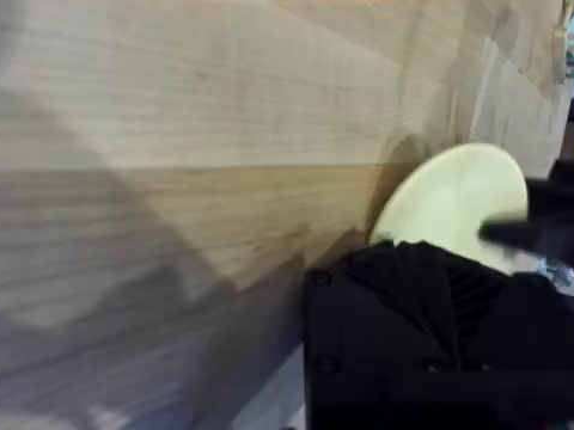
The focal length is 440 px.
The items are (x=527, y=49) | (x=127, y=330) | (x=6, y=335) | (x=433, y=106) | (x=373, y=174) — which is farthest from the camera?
(x=527, y=49)

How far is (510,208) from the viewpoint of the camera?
0.22 meters

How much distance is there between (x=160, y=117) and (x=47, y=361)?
56mm

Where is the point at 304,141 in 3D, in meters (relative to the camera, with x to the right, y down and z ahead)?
(0.006, -0.025, 0.148)

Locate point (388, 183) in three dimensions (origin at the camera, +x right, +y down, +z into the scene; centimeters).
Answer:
(4.4, -1.4, 18.9)

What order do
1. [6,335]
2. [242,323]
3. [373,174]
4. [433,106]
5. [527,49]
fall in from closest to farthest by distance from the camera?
[6,335] < [242,323] < [373,174] < [433,106] < [527,49]

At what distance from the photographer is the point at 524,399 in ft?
0.34

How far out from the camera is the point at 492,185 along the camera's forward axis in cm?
21.1

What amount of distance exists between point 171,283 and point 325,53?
0.09 m

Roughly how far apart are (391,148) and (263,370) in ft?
0.37

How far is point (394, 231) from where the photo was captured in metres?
0.20

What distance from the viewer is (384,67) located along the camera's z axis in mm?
187

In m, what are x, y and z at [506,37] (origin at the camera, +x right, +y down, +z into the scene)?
(0.185, -0.149, 0.365)

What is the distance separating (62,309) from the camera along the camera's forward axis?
88 mm

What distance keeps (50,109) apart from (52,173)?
0.01 m

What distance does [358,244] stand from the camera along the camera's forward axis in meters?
0.19

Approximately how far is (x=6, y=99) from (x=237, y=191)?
0.203 feet

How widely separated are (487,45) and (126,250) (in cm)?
31.6

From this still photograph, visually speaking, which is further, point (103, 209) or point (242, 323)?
point (242, 323)

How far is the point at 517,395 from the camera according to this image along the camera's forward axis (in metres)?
0.10

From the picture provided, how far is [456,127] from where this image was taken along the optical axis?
291mm

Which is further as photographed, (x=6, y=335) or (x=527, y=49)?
(x=527, y=49)
